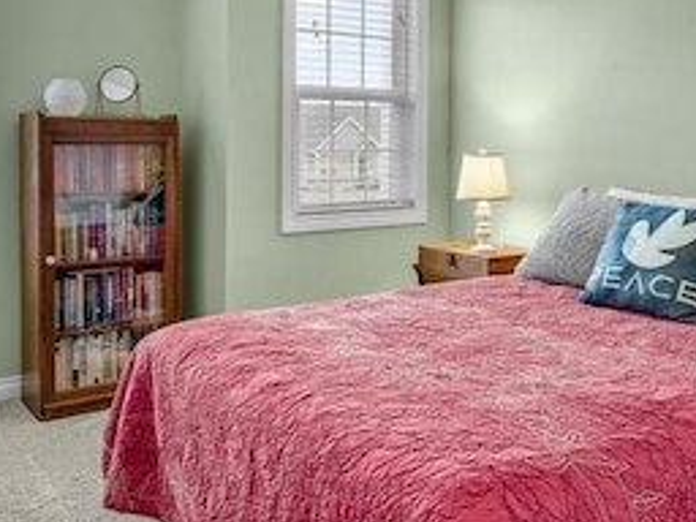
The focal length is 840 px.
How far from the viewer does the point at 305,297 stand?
14.2 ft

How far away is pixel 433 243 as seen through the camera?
457 cm

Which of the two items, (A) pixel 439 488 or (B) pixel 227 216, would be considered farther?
(B) pixel 227 216

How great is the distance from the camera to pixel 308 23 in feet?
13.7

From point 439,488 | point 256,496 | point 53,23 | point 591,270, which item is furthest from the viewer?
point 53,23

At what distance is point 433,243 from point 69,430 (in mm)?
2000

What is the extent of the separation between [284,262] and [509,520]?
285 cm

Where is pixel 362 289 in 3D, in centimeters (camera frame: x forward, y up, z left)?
(453, -14, -9)

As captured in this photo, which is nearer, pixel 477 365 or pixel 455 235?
pixel 477 365

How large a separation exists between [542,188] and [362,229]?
0.98 meters

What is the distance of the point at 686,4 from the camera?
331cm

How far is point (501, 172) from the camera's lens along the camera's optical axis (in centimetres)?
406

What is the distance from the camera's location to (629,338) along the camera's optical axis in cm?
244

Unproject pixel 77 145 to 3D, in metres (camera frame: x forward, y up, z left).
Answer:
(3.87, 0.54, 1.22)

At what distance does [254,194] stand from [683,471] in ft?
8.94

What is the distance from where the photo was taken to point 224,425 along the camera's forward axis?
2.11m

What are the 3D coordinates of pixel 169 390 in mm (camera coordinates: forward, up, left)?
(2429, -345, 487)

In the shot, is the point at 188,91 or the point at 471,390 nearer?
the point at 471,390

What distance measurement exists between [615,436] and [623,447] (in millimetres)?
33

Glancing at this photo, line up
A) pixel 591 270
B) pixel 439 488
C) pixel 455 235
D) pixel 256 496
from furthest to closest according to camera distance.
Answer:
pixel 455 235 > pixel 591 270 > pixel 256 496 > pixel 439 488

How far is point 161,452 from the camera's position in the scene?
98.4 inches

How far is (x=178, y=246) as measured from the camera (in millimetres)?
4126

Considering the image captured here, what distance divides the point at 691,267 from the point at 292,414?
1457 millimetres
